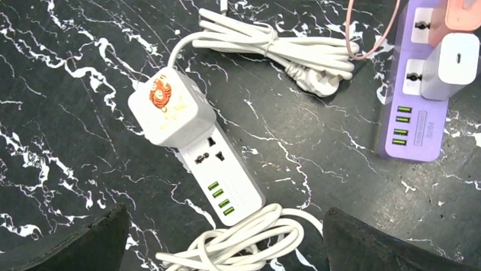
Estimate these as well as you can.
Q: how far are the fingertips from the purple power strip seen at x=412, y=132, in inches? Round it.
10
Would lining up on the white adapter seen at x=450, y=71 mean heading right?
Yes
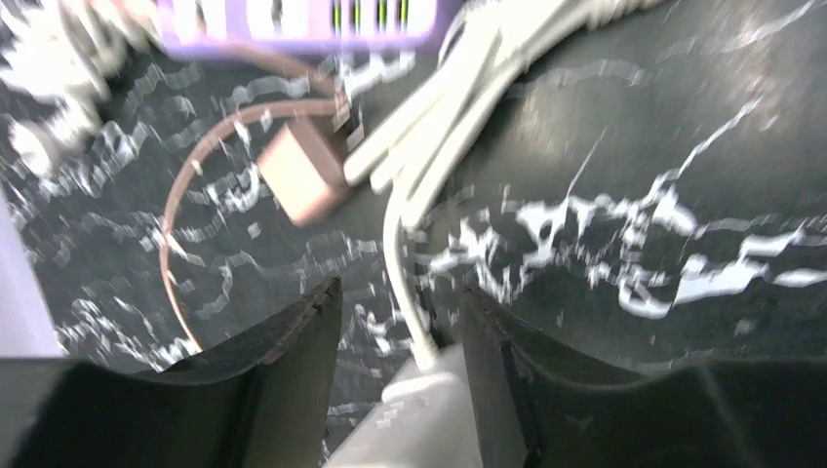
Q: how far are the fingertips from the white power strip seen at x=414, y=433, in inches? Round it.
2
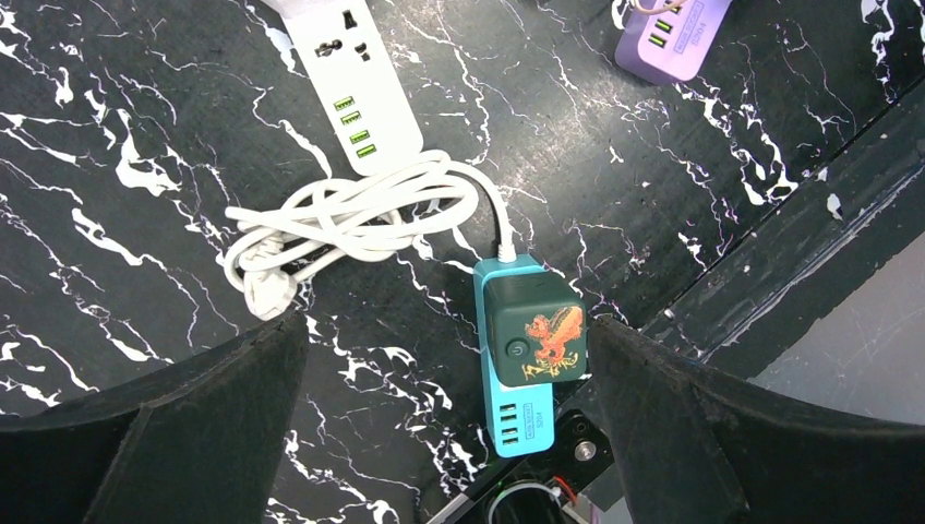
Q: how far are the fingertips from the dark green adapter seen at x=535, y=308, in inches? Round it.
6
